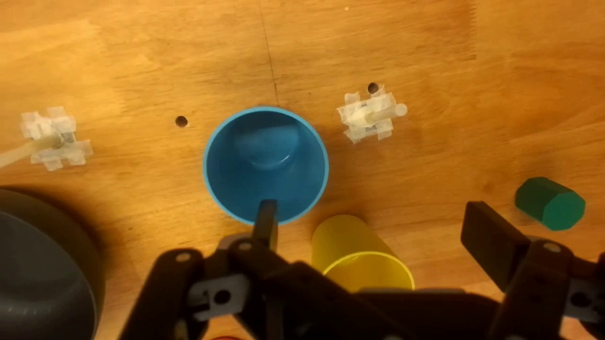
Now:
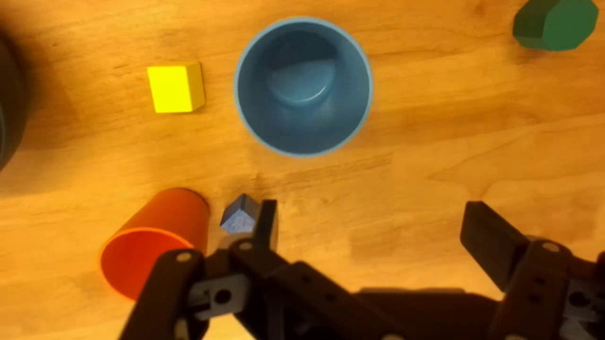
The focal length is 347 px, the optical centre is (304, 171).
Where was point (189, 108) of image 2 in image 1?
hidden
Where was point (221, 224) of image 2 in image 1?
out of view
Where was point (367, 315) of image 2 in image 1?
on the gripper
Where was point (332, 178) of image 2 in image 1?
hidden
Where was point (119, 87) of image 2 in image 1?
hidden
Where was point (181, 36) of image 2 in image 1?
hidden
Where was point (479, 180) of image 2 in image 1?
hidden
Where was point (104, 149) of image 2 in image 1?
hidden
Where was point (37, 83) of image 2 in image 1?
[110, 258]
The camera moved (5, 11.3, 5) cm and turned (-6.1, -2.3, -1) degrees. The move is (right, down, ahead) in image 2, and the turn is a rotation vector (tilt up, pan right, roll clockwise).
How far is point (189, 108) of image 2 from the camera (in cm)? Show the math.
In image 1: hidden, so can't triangulate
Depth ≈ 26.6 cm
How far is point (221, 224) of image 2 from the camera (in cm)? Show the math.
In image 1: out of view, so can't triangulate
Depth ≈ 31.7 cm
